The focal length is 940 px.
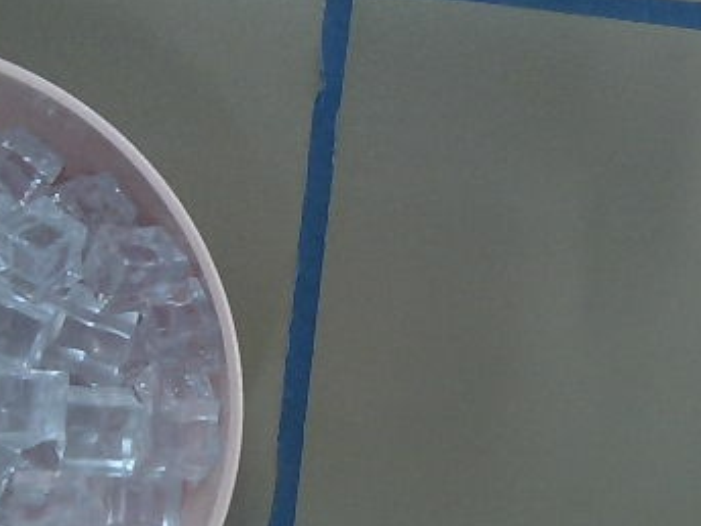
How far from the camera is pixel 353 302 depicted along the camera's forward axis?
1.182 ft

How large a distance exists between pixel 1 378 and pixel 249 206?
11.1cm

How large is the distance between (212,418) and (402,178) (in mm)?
123

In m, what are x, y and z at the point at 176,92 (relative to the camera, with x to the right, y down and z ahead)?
(-0.065, -0.063, 0.364)

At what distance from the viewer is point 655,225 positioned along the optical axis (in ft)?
1.18

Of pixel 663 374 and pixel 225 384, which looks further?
pixel 663 374

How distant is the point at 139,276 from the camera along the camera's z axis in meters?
0.31

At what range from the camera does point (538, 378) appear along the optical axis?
14.12 inches

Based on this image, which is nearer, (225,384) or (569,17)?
(225,384)

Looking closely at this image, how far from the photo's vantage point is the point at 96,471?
30.2cm

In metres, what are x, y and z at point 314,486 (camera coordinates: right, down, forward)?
(-0.014, 0.086, 0.358)

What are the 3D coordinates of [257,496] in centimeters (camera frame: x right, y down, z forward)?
(-3.6, 9.0, 35.8)

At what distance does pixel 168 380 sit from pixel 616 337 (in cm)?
17.1

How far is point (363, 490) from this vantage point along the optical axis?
0.36 meters

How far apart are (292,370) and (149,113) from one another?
11.0cm

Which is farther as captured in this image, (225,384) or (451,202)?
(451,202)

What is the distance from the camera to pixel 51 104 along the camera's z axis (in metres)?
0.28

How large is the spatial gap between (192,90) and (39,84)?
10.1 centimetres

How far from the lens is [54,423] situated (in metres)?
0.30

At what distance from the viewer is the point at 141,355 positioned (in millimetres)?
304

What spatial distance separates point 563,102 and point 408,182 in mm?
66
